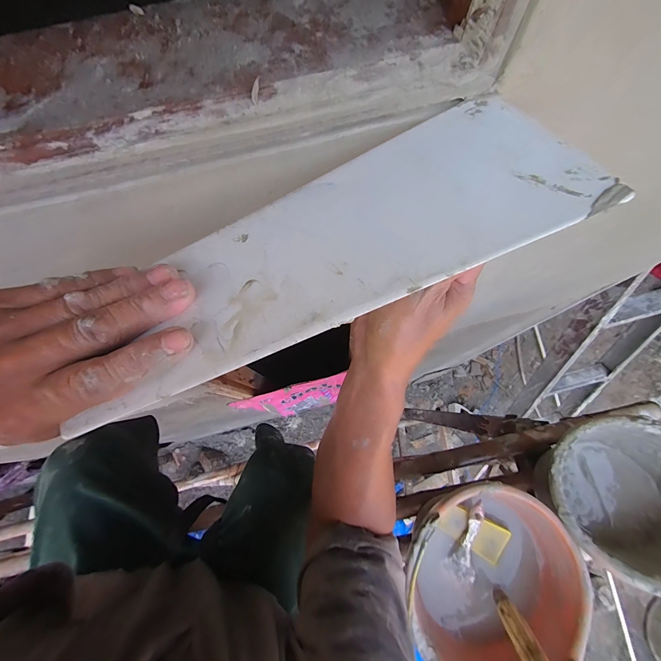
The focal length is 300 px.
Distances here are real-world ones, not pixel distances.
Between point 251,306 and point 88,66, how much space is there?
0.179 metres

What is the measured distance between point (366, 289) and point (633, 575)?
644mm

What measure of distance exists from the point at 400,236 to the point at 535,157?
9.0cm

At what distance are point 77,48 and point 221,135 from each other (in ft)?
0.345

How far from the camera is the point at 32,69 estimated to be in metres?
0.176

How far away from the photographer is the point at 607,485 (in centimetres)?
56.9

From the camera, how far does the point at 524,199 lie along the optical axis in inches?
6.03

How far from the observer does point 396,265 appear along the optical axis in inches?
5.96

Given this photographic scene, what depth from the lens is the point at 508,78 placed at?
0.188 metres

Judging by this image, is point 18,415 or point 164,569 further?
point 164,569

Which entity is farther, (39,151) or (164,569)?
(164,569)

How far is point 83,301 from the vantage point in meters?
0.149

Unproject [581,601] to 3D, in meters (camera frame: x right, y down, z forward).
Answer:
(0.366, 0.396, 0.433)

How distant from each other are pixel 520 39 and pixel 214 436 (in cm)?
250.4

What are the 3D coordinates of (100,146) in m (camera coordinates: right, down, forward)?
(-0.131, -0.105, 0.169)

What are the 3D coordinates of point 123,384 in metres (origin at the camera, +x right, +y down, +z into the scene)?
(-0.096, 0.025, 0.137)

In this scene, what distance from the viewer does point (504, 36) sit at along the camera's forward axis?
0.547 ft

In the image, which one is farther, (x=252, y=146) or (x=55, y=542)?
(x=55, y=542)

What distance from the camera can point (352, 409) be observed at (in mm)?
246

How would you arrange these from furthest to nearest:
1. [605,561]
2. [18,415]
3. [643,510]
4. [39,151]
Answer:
[643,510] → [605,561] → [39,151] → [18,415]

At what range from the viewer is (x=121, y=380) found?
0.135m

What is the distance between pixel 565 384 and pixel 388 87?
148.0cm

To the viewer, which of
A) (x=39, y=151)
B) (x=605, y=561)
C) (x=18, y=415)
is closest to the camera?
(x=18, y=415)
